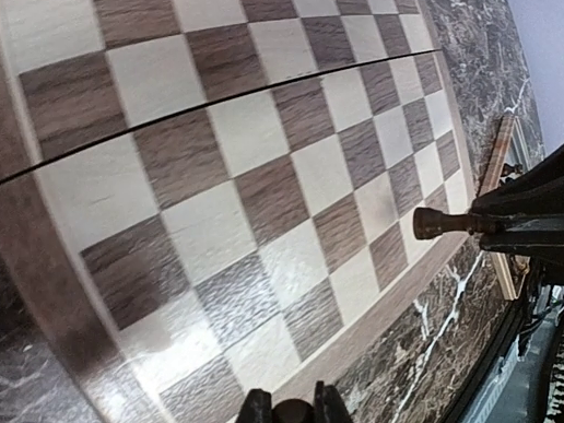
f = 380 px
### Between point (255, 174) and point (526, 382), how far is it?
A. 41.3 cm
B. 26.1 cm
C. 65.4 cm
C. 65.4 cm

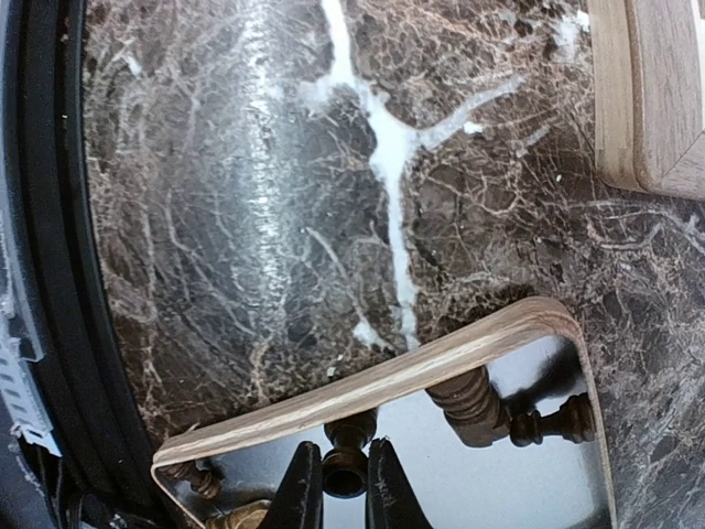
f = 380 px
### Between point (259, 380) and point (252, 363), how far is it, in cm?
0.7 cm

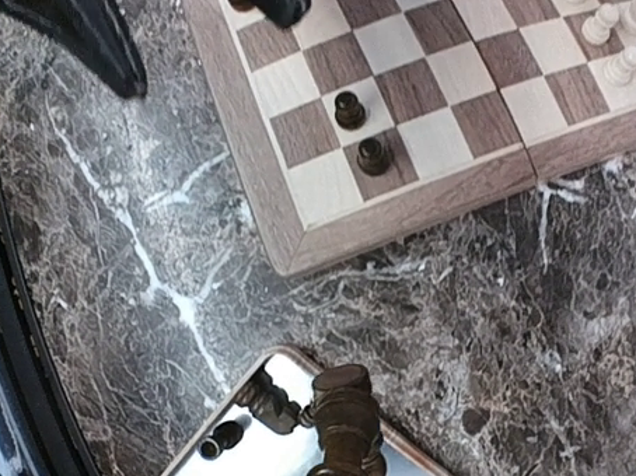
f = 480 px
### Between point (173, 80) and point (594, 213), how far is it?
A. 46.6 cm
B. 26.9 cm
B. 26.9 cm

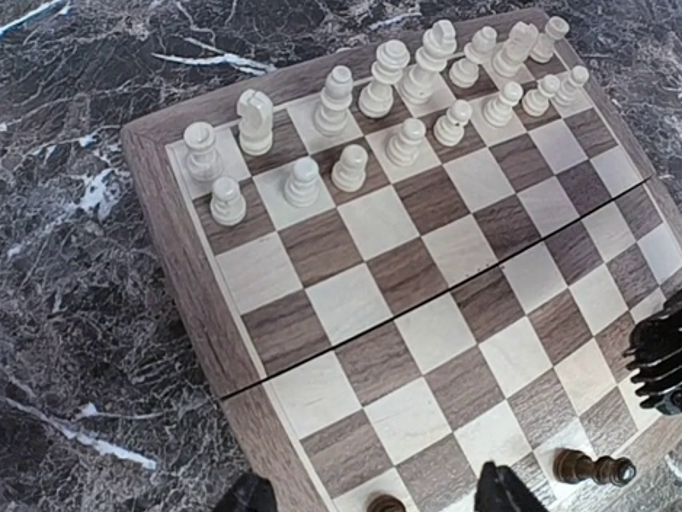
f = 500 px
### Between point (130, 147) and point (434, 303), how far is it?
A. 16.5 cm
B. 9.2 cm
A. 16.5 cm

